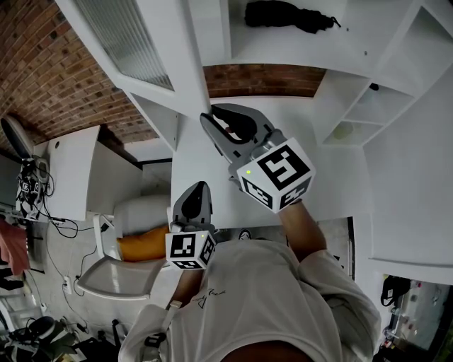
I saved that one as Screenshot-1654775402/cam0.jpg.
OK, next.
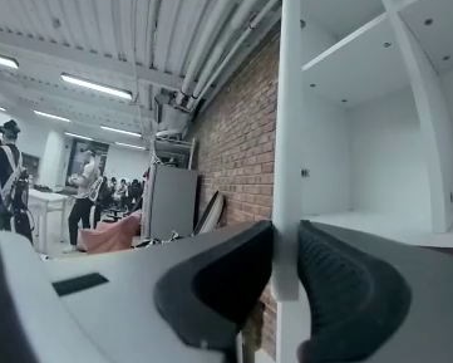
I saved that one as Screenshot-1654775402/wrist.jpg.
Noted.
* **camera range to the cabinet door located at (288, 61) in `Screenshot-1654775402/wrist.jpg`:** 0.3 feet
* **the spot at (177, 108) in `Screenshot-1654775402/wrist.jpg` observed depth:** 10.1 feet
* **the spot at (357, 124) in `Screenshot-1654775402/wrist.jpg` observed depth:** 1.4 feet
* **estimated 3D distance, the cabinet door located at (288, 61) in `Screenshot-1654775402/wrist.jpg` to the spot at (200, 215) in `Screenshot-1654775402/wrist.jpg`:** 7.5 feet
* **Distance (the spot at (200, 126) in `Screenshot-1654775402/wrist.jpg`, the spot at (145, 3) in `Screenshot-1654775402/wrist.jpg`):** 6.2 feet
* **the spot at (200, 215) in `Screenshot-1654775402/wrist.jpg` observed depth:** 7.6 feet
